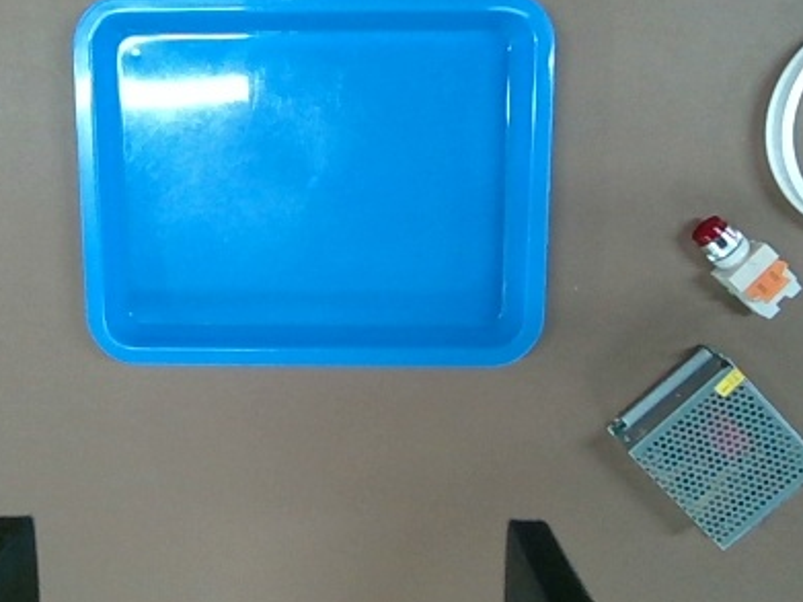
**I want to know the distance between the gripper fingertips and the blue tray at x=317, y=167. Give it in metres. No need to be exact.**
0.44 m in a straight line.

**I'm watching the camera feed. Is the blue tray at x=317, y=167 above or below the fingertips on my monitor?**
The blue tray at x=317, y=167 appears above the fingertips in the camera image.

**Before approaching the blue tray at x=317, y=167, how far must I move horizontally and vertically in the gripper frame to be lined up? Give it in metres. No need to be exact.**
Move 0.01 m right and 0.10 m up.

